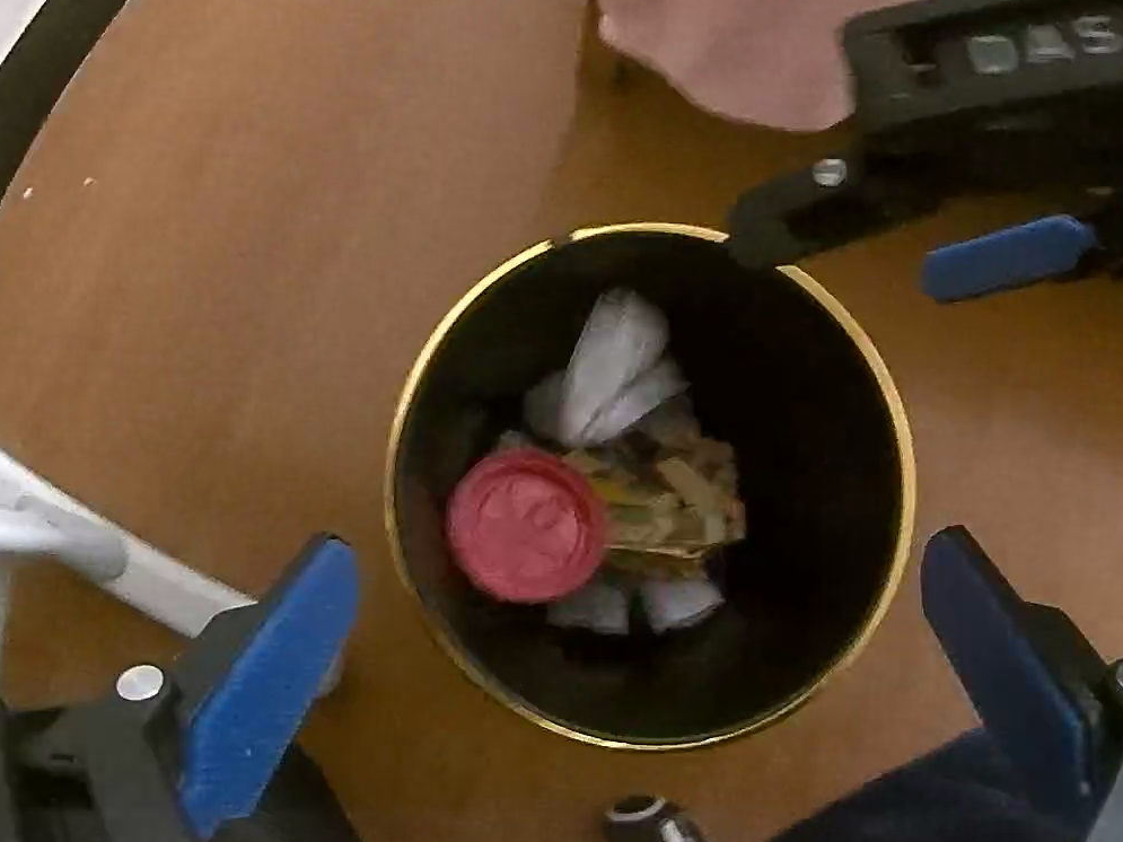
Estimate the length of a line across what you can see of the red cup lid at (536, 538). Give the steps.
Real size ≈ 8.4 cm
Endpoints: (468, 471), (583, 585)
Apparent size = √((583 - 468)² + (585 - 471)²) = 162 px
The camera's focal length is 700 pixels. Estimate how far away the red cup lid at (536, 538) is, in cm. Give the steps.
Distance = focal length × real size / apparent size = 700 × 8.4 / 162 = 36.3 cm
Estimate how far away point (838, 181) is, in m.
0.110
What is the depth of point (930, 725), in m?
0.534
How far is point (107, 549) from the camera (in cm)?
42.2
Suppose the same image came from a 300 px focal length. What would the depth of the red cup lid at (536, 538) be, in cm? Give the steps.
Distance = focal length × real size / apparent size = 300 × 8.4 / 162 = 15.6 cm
